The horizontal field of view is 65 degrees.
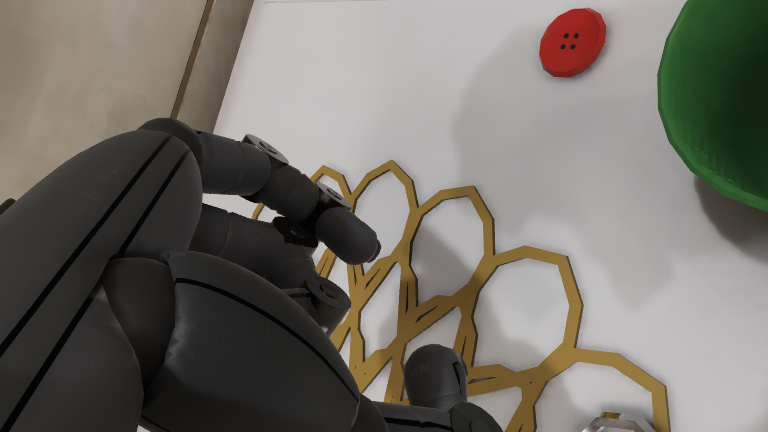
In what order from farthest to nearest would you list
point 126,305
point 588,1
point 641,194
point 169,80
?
point 169,80
point 588,1
point 641,194
point 126,305

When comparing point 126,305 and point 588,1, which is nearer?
point 126,305

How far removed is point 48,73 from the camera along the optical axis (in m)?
0.374

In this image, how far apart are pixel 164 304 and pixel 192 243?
5.8 cm

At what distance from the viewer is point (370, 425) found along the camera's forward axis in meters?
0.095

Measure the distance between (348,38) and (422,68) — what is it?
6.3cm

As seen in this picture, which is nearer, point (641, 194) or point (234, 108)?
point (641, 194)

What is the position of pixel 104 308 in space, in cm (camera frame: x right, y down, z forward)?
(-3.3, 1.1, 7.2)

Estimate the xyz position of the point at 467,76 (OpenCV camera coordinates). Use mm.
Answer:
(34, -57, 248)

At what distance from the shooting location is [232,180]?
13.6 cm

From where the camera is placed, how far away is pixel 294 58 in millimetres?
348

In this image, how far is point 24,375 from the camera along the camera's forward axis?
0.060 metres

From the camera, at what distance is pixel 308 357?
85mm

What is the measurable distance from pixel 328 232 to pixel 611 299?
0.093 meters

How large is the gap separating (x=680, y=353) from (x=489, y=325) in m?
0.066

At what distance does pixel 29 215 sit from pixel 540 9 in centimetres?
19.9

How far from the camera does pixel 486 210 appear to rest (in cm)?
22.6

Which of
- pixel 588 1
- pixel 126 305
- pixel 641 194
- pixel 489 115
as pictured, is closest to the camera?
pixel 126 305

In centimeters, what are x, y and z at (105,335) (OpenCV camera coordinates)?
(-3.2, 1.4, 6.9)

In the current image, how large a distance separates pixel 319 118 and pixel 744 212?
0.685ft

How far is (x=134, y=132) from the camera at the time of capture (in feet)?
0.357

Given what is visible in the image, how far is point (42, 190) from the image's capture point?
3.40 inches

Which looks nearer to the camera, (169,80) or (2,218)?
(2,218)
